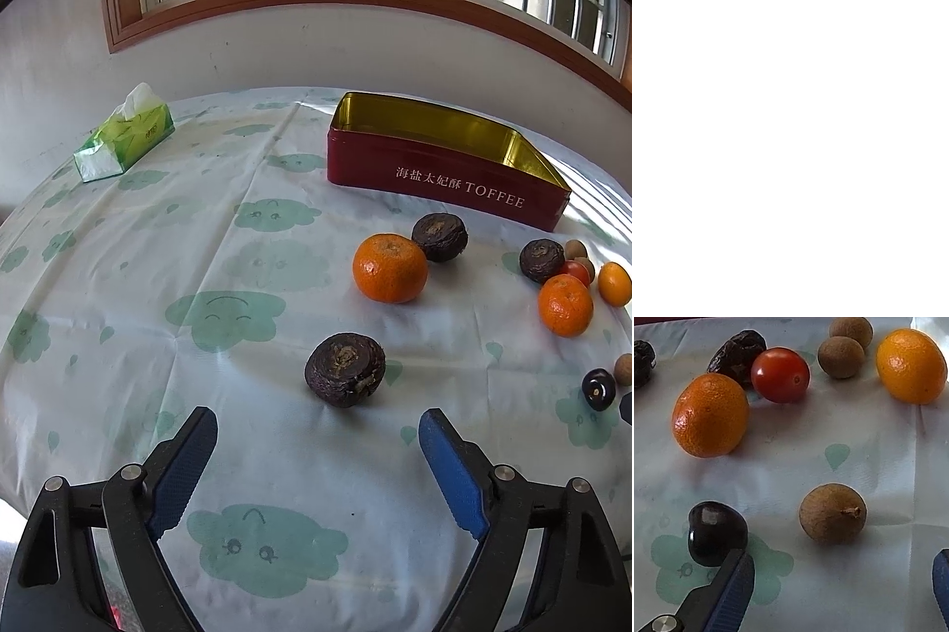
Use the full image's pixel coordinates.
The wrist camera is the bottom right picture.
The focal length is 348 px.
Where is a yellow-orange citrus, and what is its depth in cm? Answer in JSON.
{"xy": [912, 366], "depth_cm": 15.8}
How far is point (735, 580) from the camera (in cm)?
9.7
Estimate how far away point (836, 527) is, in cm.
12.9
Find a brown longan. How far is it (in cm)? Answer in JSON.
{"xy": [833, 513], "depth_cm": 12.8}
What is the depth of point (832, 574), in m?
0.134
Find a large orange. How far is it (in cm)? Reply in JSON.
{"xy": [711, 416], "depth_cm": 14.4}
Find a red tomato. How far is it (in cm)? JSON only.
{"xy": [781, 375], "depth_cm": 16.7}
